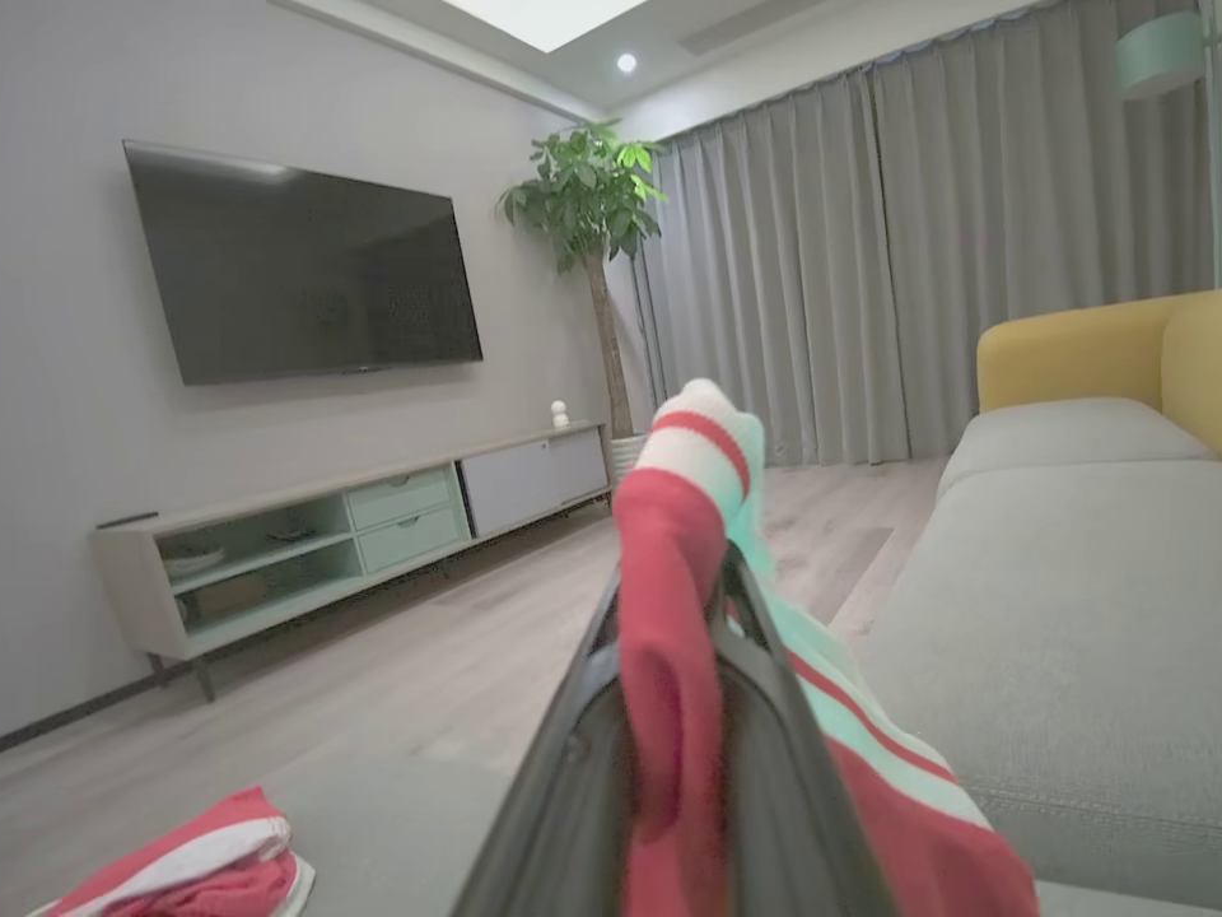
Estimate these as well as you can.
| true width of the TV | 2.4 ft |
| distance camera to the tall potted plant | 10.3 ft |
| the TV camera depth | 7.2 ft |
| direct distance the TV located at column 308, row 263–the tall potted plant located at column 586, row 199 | 4.8 ft |
